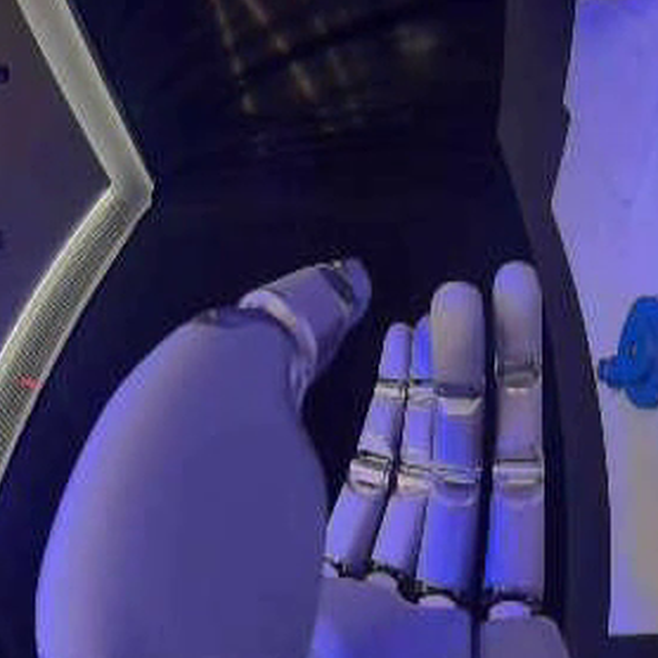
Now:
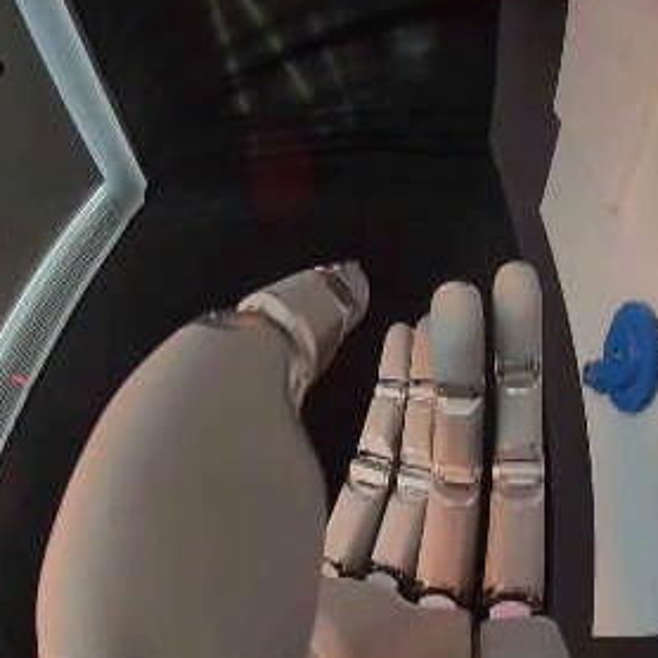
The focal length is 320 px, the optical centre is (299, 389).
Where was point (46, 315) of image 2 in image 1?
[53, 319]
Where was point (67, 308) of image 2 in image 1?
[74, 311]
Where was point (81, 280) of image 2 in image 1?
[88, 283]
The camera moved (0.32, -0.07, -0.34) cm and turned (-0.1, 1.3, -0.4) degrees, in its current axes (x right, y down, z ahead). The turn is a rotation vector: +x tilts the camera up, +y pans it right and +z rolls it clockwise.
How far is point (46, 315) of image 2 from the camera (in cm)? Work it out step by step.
Same point in image 1: (53, 319)
Lens distortion: too large to triangulate
Depth by eye: about 116.6 cm
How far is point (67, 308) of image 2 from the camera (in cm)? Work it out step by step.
Same point in image 1: (74, 311)
Lens distortion: too large to triangulate
Depth by eye: about 124.6 cm
